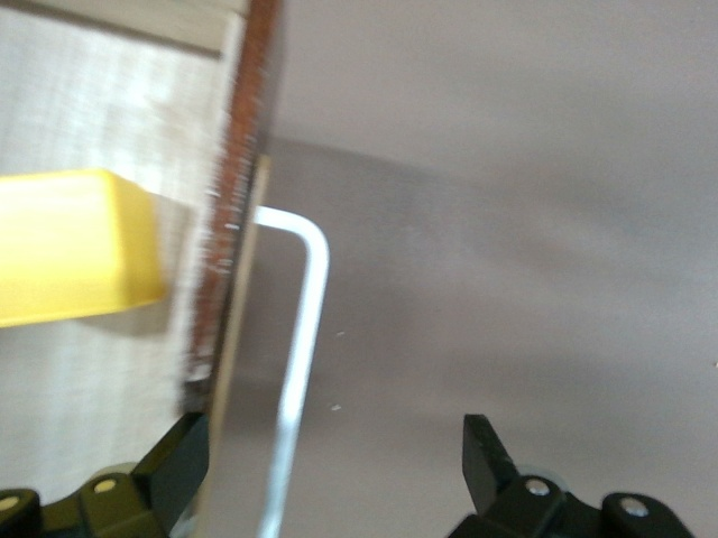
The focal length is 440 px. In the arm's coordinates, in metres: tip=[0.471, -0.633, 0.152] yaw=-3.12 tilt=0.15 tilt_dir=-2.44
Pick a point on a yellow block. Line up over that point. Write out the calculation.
Yellow block: at (79, 234)
Spot straight below the gripper: (323, 359)
Gap right in the picture ≈ -0.096 m
Gap up in the picture ≈ 0.079 m
Picture right, in the arm's axes = (cos(yaw), sin(yaw)) = (cos(-3.12), sin(-3.12)) = (-1.000, -0.022)
Picture up, in the arm's axes = (-sin(yaw), cos(yaw)) = (0.022, -1.000)
Move = gap right × picture right + gap up × picture up = -0.096 × (-1.000, -0.022) + 0.079 × (0.022, -1.000) = (0.098, -0.077) m
Target = tip + move = (0.471, -0.633) + (0.098, -0.077) = (0.569, -0.710) m
Length of the move = √(0.098² + (-0.077)²) = 0.125 m
Lined up before moving (within 0.02 m)? 0.125 ≥ 0.02, so no
